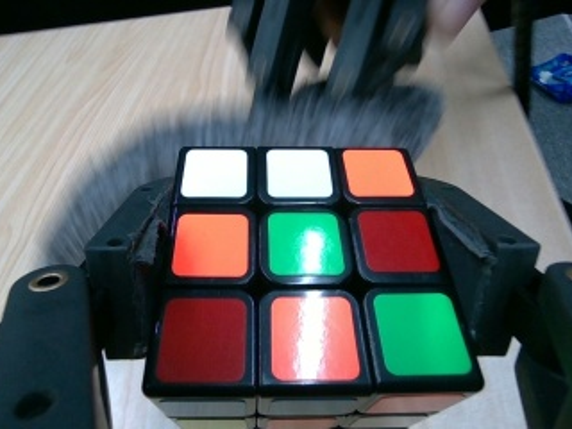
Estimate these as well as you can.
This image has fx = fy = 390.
Q: Let me know whether the cube at (310, 269) is farther from the camera than 5 inches. Answer yes or no.
A: no
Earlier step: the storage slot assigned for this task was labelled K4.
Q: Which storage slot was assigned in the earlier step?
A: K4
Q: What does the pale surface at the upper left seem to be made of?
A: It seems to be made of light-coloured wood or a wood-look laminate.
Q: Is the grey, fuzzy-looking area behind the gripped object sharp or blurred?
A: Blurred
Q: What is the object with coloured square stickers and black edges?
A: A Rubik's cube
Q: Judge whether the spot at pixel (120, 295) lies more than 1 inch away from the camera. Answer yes or no.
A: yes
Q: What distance is the spot at pixel (177, 401) from the camera at?
A: It's about 2.7 inches away.
